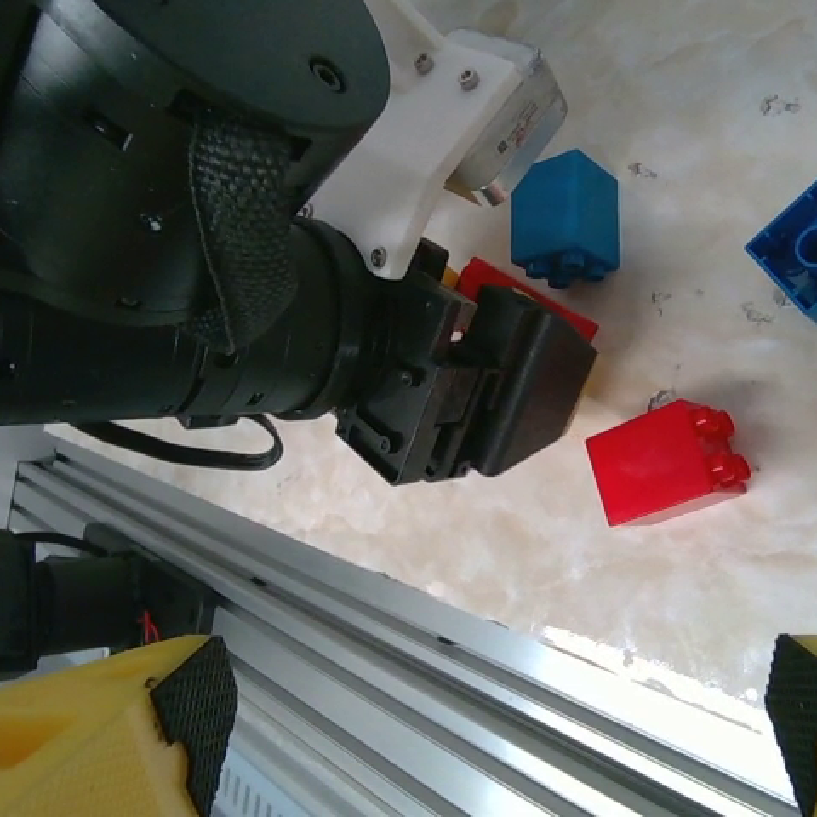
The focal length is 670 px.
Operator: If this photo were mirrored left to right, would the red block at pixel [666, 463] end up on the left half?
Robot: yes
Operator: Of the two upright gridlines in a rule-of-thirds overlay, which one, right or left, is closer to the red block at pixel [666, 463]?
Robot: right
